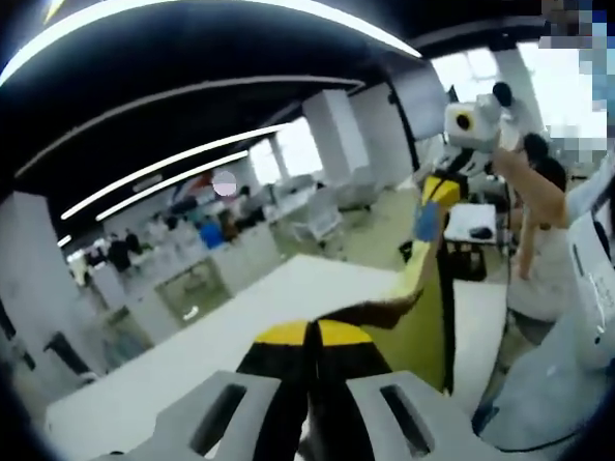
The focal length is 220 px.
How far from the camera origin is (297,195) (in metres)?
3.975

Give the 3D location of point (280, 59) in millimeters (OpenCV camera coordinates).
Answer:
(-431, -2589, 2588)

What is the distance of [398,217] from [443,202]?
11.700ft

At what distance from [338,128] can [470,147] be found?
413.1 cm

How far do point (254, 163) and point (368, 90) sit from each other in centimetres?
418.0

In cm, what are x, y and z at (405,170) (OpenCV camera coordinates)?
(228.4, -140.2, 465.9)

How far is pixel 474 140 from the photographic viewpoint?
0.720 feet

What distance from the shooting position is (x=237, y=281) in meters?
2.436

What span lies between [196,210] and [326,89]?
466.5cm

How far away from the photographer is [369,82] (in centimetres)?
406.4

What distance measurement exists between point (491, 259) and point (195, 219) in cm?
652.3

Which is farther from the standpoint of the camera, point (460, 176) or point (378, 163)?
point (378, 163)

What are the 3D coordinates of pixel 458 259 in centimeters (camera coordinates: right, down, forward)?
(130.0, 25.5, 157.1)

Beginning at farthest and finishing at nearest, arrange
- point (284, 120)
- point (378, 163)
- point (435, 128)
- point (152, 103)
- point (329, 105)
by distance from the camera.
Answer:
point (284, 120)
point (378, 163)
point (329, 105)
point (152, 103)
point (435, 128)

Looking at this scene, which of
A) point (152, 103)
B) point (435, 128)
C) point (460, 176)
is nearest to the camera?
point (460, 176)

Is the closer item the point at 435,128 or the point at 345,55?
the point at 435,128

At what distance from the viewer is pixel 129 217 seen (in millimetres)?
5732

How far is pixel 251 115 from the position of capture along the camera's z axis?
4.382 meters

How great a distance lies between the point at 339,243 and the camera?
3.312 meters

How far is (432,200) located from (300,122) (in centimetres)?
632.6

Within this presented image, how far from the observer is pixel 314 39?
2.306m

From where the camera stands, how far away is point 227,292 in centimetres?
245.0

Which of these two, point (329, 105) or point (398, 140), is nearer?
point (329, 105)
